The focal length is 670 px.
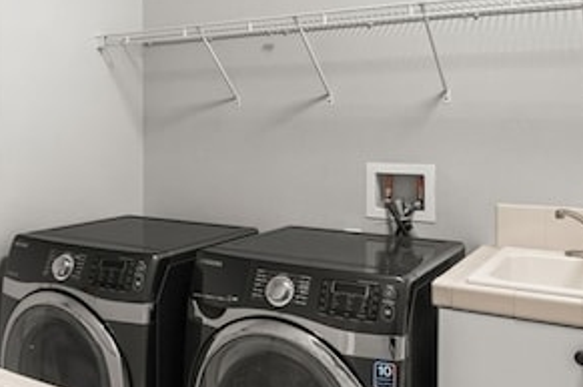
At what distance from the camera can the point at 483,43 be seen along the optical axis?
7.52 feet

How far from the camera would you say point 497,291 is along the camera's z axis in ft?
5.67

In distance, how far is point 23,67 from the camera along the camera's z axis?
2.38 m

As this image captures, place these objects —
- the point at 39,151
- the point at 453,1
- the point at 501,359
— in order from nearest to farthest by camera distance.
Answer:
the point at 501,359 < the point at 453,1 < the point at 39,151

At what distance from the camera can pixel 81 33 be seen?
264cm

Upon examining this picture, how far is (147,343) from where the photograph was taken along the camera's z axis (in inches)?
77.9

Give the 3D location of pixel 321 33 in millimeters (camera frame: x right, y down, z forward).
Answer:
(106, -609, 2568)

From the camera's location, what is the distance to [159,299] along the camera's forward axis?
2.00m

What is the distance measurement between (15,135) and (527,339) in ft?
5.89

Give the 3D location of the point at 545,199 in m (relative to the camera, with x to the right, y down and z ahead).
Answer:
(0.79, 0.02, 2.23)

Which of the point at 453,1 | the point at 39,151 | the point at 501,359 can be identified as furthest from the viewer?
the point at 39,151

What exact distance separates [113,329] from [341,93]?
3.93 feet

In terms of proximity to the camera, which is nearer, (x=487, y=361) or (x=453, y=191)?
(x=487, y=361)

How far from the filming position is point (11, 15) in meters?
2.32

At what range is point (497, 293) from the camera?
172 centimetres

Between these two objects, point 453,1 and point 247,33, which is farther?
point 247,33

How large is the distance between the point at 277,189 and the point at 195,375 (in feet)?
3.05

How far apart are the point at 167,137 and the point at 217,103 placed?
31 cm

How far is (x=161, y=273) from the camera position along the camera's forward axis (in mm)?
2014

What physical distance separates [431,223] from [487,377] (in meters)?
0.74

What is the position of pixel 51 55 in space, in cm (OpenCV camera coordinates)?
(-93, -54, 250)

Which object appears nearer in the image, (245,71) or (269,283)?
(269,283)

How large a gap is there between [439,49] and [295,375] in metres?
1.22
